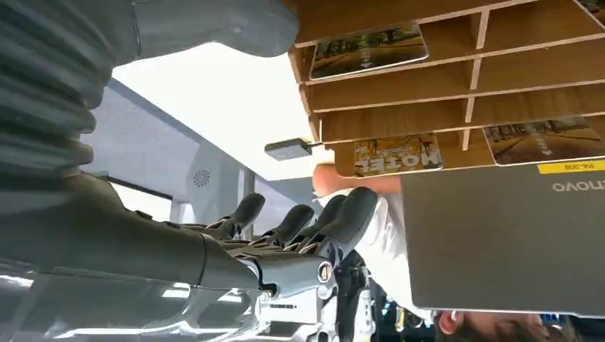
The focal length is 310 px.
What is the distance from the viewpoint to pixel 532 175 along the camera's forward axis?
322 millimetres

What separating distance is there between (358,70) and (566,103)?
0.474 feet

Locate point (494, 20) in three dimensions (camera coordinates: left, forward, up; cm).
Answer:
(-10.7, 17.0, 8.6)

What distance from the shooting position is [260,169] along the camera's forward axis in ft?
2.10

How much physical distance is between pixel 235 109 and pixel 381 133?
9.90 inches

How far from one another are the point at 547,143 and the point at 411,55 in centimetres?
10.9

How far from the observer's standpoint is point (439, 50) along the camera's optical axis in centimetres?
17.2

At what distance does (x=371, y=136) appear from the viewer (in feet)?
0.72

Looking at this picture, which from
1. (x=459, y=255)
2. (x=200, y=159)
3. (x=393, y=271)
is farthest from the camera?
(x=200, y=159)

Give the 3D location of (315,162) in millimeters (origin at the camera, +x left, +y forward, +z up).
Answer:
(-25, 616, 21)

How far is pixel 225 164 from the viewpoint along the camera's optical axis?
153.3 centimetres

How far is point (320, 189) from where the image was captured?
624 millimetres

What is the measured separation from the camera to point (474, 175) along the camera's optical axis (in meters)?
0.34

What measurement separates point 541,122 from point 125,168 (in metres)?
3.16

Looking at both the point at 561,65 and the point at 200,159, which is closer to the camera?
the point at 561,65

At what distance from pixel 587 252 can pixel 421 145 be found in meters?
0.21

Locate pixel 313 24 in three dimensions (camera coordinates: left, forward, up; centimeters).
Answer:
(-0.6, 17.4, 8.4)

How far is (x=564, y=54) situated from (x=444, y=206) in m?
0.19

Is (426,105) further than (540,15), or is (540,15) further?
(426,105)

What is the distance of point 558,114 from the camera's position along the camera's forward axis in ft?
0.61

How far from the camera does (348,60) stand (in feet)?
0.49

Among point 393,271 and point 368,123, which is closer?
point 368,123

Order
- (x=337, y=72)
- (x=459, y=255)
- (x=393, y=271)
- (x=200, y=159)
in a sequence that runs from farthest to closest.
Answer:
(x=200, y=159) > (x=393, y=271) > (x=459, y=255) > (x=337, y=72)
